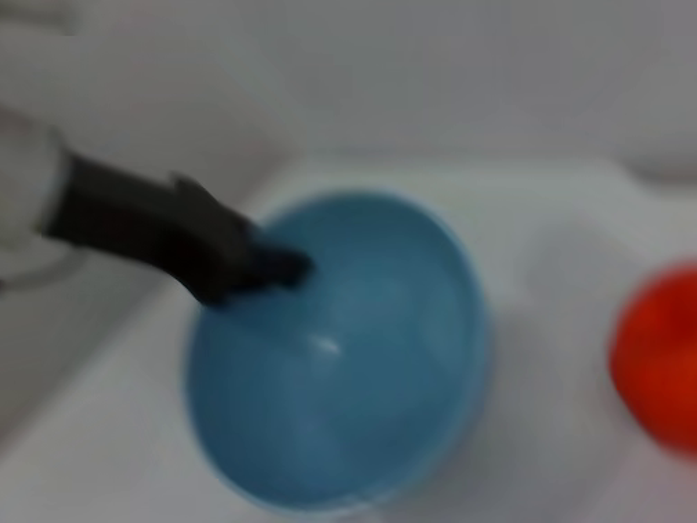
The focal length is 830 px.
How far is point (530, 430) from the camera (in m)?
0.396
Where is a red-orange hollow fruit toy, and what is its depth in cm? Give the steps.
Position in the image: (681, 349)
Edge pixels: (679, 267), (679, 450)
Size in pixels = 450 − 267 = 183 px
Physical size ≈ 7.2 cm
Depth = focal length × physical size / size in pixels = 830 × 7.2 / 183 = 32.7 cm
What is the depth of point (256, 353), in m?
0.434
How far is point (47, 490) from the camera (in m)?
0.601
